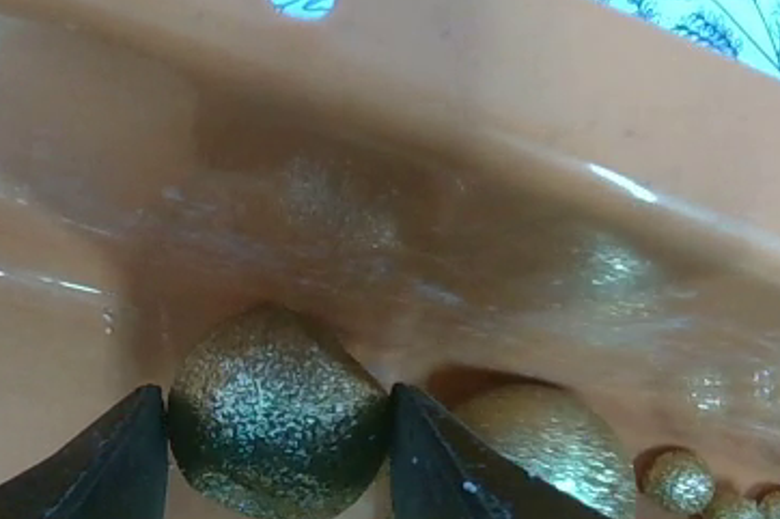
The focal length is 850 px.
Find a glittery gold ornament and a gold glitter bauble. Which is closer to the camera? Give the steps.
Glittery gold ornament: at (677, 481), depth ≈ 17.3 cm
Gold glitter bauble: at (276, 416), depth ≈ 13.3 cm
Compare the depths: 13.3 < 17.3
Closer: gold glitter bauble
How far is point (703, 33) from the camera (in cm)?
18.5
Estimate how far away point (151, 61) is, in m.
0.061
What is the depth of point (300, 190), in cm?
8.0
